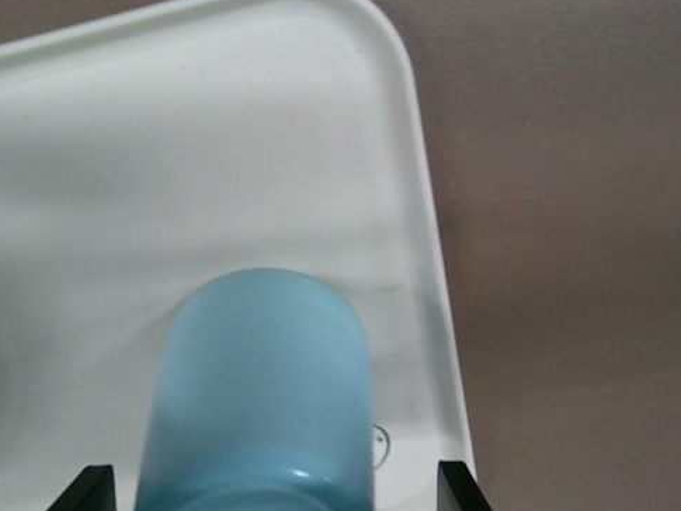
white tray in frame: Yep
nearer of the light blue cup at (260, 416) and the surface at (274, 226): The light blue cup at (260, 416)
